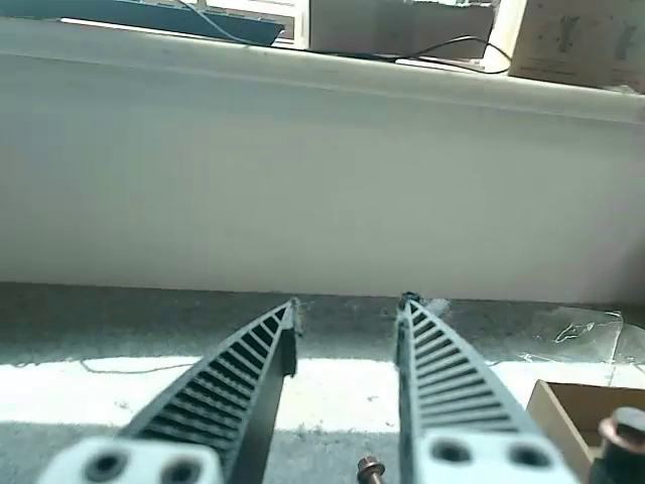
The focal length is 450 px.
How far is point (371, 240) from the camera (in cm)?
53.0
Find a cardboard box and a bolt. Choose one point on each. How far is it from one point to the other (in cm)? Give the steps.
Cardboard box: at (576, 438), depth ~ 30.7 cm
Bolt: at (370, 468), depth ~ 30.9 cm
Offset in the image plane ~ 14.1 cm
Depth offset = 30.9 - 30.7 = 0.2 cm
Straight-line distance = sqrt(offset in the image plane**2 + depth offset**2) = sqrt(14.1**2 + 0.2**2) = 14.1 cm
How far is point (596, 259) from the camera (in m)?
0.576
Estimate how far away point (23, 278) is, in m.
0.498
